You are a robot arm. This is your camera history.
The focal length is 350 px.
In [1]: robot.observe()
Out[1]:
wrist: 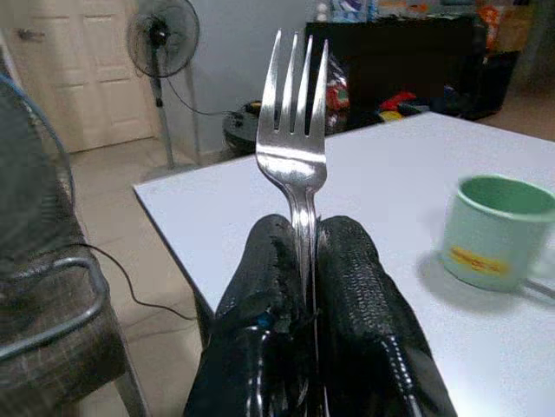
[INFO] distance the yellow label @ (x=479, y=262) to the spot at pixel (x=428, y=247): 7 centimetres
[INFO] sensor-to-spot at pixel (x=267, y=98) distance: 13 centimetres
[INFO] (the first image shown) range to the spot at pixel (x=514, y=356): 27 centimetres
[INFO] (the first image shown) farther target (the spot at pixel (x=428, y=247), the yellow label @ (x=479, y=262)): the spot at pixel (x=428, y=247)
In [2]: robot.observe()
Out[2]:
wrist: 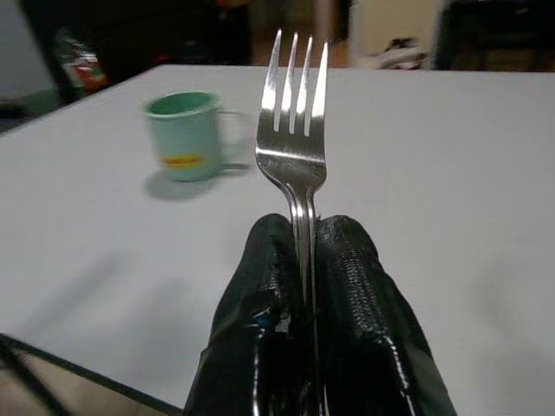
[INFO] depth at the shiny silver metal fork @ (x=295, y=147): 12 centimetres
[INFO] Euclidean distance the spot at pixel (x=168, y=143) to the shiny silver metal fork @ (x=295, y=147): 27 centimetres
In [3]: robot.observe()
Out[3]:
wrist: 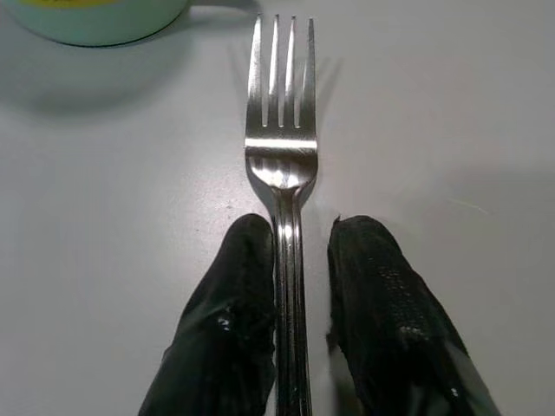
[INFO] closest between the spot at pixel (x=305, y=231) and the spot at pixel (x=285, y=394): the spot at pixel (x=285, y=394)
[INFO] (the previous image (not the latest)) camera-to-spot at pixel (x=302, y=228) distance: 10 centimetres
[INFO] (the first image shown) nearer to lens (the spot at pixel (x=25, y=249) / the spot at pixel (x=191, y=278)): the spot at pixel (x=191, y=278)
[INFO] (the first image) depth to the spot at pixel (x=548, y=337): 28 centimetres
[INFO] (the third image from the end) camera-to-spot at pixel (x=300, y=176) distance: 12 centimetres
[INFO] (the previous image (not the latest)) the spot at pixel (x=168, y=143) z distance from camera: 36 centimetres
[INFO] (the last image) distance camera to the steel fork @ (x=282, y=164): 11 centimetres
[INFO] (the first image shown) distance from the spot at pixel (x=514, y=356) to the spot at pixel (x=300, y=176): 26 centimetres
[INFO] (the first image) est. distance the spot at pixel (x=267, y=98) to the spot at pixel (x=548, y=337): 30 centimetres
